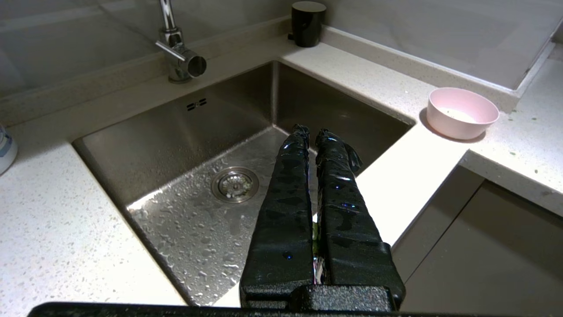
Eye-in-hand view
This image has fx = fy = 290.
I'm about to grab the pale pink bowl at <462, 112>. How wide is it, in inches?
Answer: 4.7 inches.
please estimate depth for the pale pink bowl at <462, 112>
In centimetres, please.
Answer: 56.4 centimetres.
